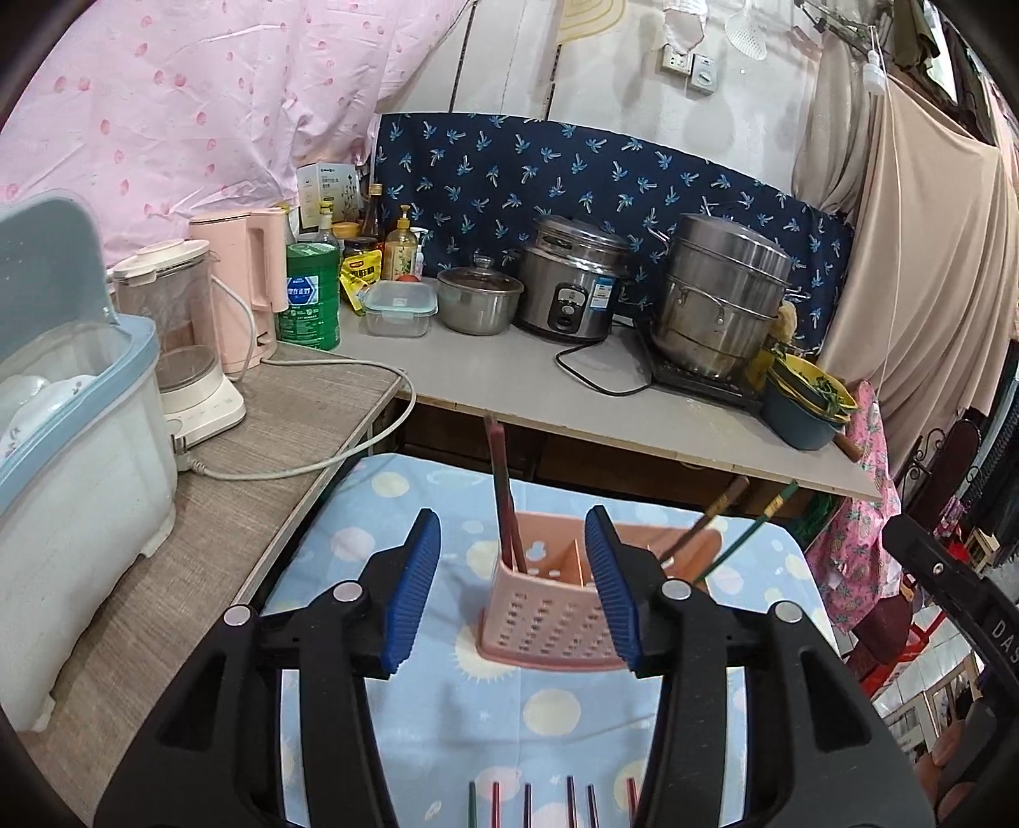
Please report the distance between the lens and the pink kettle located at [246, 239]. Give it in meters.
It's about 0.413 meters away.

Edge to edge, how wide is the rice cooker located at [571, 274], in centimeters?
I'd estimate 22.5 centimeters.

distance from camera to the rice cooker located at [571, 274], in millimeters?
767 millimeters from the camera.

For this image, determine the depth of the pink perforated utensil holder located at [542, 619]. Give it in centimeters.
Somewhere near 25.9 centimeters.

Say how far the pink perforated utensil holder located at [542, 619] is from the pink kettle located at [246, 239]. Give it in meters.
It comes to 0.575 meters.

